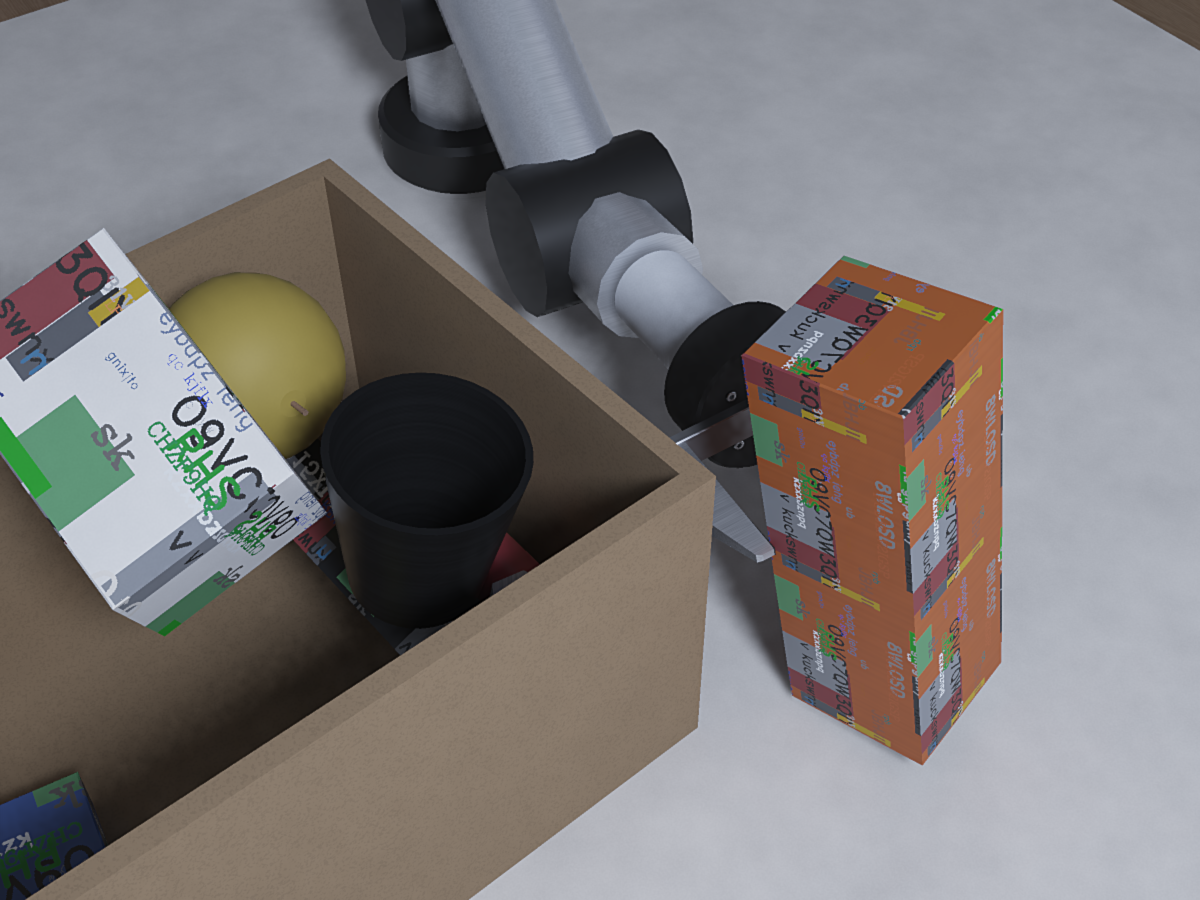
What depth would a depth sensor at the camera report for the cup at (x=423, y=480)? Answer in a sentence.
The camera is 63.7 centimetres from the cup at (x=423, y=480).
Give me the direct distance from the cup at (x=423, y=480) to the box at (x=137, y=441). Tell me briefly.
Looks like 12.6 centimetres.
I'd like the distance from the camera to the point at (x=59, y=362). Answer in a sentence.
The camera is 56.2 centimetres from the point at (x=59, y=362).
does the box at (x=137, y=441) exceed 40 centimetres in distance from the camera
Yep.
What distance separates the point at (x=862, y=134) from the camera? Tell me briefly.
Looks like 101.2 centimetres.
